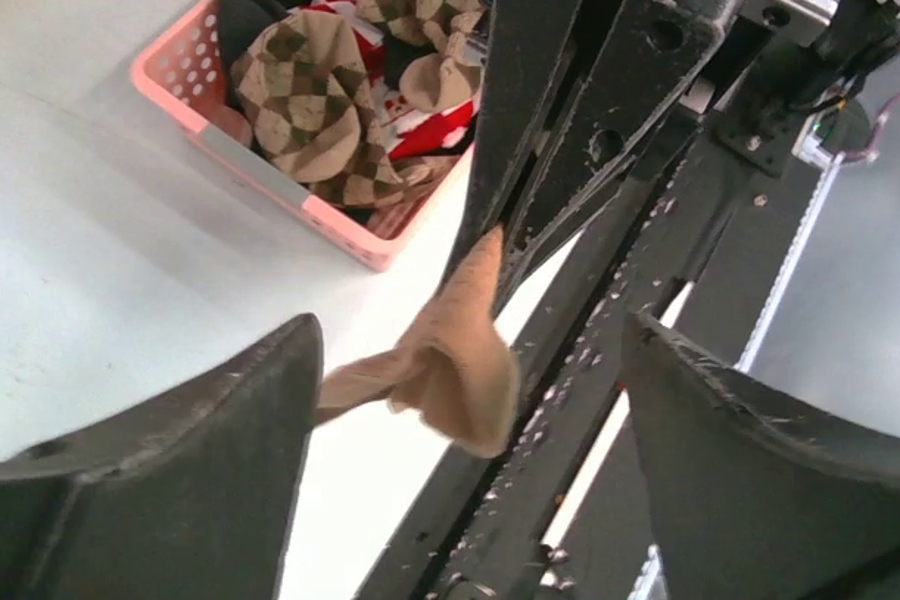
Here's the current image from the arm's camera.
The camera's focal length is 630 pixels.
How much do the fingers need to go left or right to get in line with the pink basket at column 177, row 68? -> That's 201mm to the left.
What's the remaining forward stroke to the pink basket at column 177, row 68? -> 287mm in the pointing direction.
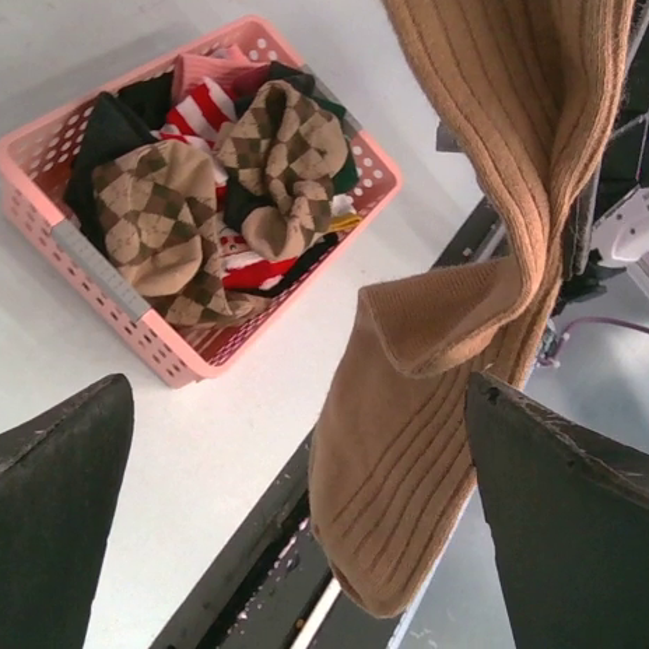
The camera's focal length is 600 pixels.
How much do the fingers need to go left or right to get in line with the pink basket at column 188, row 355? -> That's 74mm to the left.
What's the remaining forward stroke to the pink basket at column 188, row 355? -> 149mm in the pointing direction.
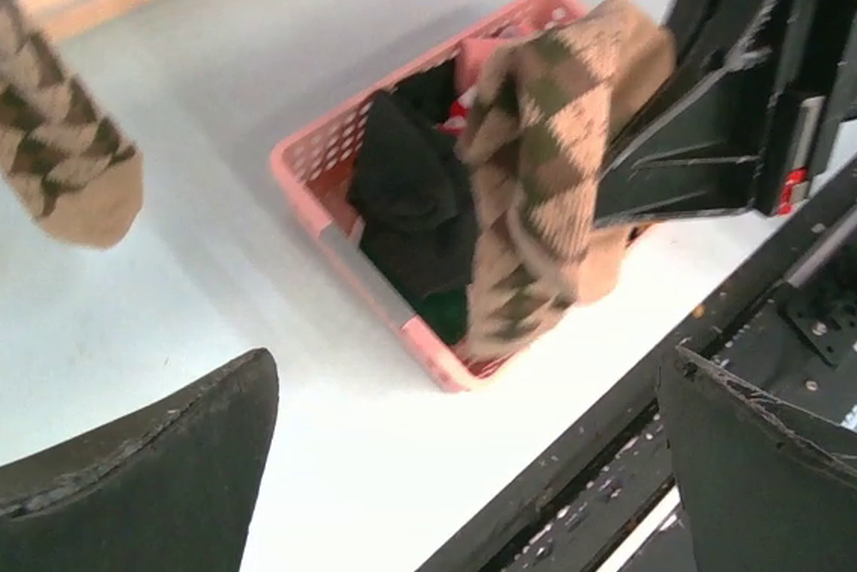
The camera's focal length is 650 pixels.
How much do the fingers need to go left or right to get in line with the pink basket at column 313, row 156? -> That's 111mm to the left.
What's the remaining forward stroke to the pink basket at column 313, row 156? -> 281mm in the pointing direction.
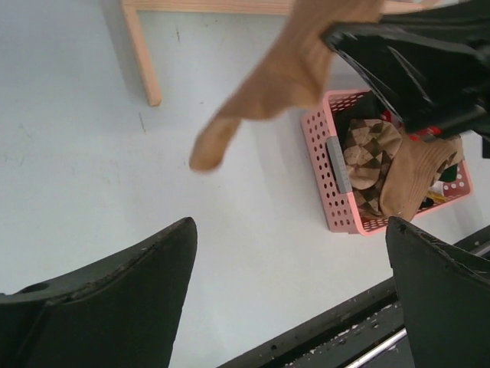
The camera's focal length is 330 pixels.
How much do the fingers need to go left or right to get in line with the pink basket at column 318, row 124? -> That's 38mm to the right.
What's the remaining forward stroke to the pink basket at column 318, row 124? -> 294mm in the pointing direction.
